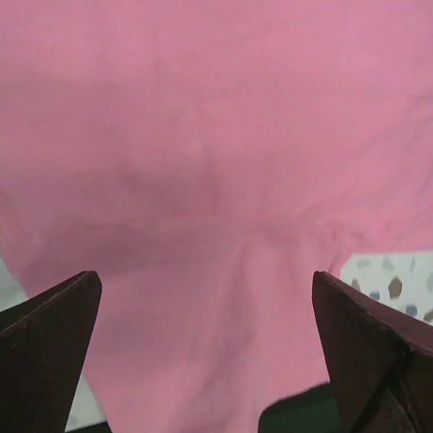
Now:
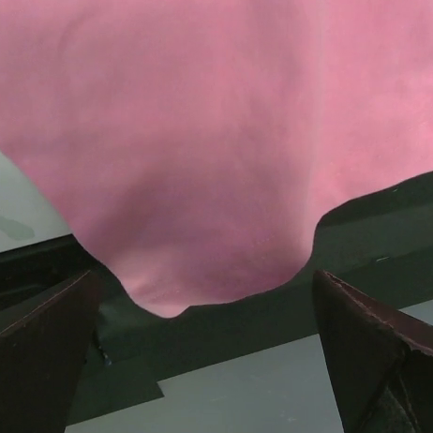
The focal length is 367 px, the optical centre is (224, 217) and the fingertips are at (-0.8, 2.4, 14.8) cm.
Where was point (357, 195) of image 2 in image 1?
[284, 394]
